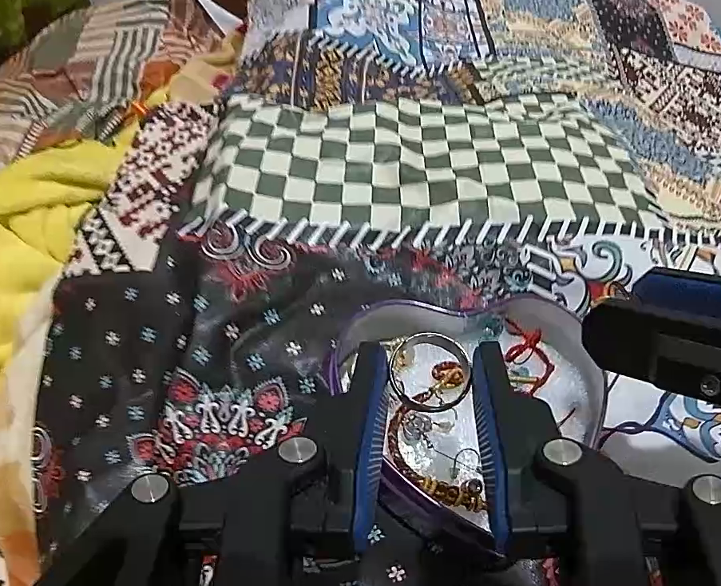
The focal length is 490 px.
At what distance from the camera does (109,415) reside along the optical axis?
191 millimetres

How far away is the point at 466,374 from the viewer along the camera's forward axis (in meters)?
0.172

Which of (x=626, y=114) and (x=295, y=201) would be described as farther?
(x=626, y=114)

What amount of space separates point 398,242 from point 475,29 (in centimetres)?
41.7

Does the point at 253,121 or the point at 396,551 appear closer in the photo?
the point at 396,551

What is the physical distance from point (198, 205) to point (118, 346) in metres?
0.083

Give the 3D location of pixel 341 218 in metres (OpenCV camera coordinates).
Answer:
(-0.010, -0.036, 0.236)

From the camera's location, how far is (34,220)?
29.5 cm

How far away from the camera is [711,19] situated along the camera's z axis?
1.919 feet

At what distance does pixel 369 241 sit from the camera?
23.4 centimetres

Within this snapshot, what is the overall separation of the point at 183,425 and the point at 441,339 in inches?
4.20

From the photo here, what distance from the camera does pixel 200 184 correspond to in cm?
25.0

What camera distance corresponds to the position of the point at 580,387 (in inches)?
6.59

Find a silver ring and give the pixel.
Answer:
(432, 370)

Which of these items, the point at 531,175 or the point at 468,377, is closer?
the point at 468,377

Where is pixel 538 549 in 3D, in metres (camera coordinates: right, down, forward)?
(0.027, 0.042, 0.068)

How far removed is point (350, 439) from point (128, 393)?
14.8 cm

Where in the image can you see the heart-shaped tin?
[584,368]

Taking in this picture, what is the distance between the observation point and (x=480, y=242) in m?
0.227
